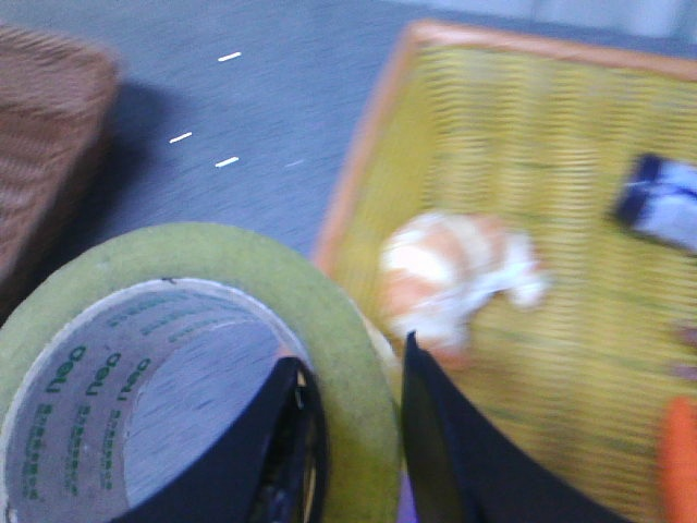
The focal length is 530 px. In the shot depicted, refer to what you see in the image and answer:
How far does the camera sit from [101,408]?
15.1 centimetres

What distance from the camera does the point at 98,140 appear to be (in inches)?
14.90

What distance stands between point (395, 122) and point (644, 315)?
7.57 inches

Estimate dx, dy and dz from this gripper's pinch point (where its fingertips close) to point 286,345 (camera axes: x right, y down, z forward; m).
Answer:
(-0.016, -0.010, 0.003)

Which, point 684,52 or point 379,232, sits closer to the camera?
point 379,232

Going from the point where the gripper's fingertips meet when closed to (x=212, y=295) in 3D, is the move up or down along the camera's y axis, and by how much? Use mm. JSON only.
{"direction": "up", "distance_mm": 21}

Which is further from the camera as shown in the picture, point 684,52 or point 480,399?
point 684,52

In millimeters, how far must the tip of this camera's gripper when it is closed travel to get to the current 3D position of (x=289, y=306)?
25

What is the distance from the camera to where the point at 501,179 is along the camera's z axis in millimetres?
377

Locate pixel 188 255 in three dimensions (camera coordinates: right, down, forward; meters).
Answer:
(-0.037, 0.002, 0.127)

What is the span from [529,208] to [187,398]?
25.4 cm

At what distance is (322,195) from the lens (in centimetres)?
39.1

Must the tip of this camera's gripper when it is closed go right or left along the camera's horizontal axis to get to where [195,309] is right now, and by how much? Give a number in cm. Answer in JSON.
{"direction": "left", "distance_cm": 4.3}

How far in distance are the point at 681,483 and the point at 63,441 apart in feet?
0.898

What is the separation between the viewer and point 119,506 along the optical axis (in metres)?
0.156

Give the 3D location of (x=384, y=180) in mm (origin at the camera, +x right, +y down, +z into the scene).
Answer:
(25, -42, 329)

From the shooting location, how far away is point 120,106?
1.453 feet

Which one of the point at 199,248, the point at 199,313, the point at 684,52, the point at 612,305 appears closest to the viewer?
the point at 199,248

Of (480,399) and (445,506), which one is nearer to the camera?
(445,506)

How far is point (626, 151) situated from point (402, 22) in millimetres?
219

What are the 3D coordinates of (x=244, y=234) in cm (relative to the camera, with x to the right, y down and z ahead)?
(-2.4, -0.3, 12.8)

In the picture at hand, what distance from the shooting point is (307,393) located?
10.8cm

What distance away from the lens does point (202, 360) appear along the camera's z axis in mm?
338

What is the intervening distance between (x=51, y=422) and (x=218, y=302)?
1.98 inches

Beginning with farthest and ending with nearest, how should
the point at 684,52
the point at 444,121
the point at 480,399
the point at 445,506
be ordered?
the point at 684,52 → the point at 444,121 → the point at 480,399 → the point at 445,506

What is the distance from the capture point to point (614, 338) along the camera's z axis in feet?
1.064

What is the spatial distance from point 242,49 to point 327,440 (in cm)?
42.6
